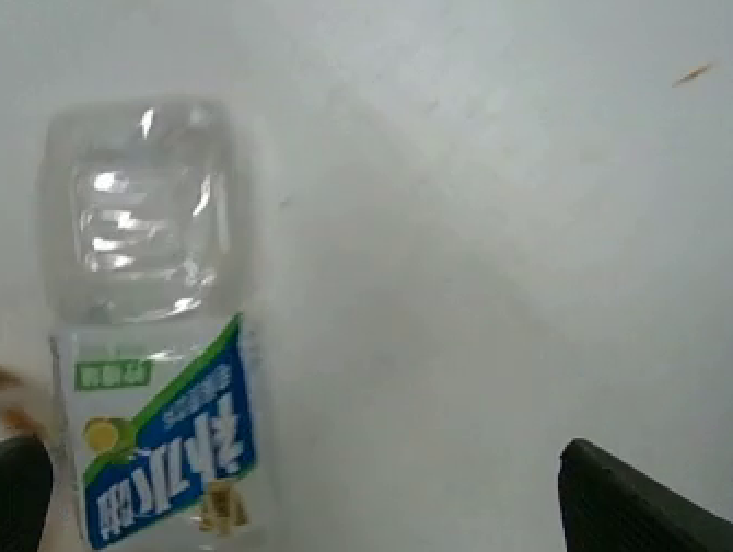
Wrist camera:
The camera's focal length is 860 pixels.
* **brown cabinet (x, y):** No brown cabinet in view.
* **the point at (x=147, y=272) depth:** 30cm.
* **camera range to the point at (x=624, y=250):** 30cm.
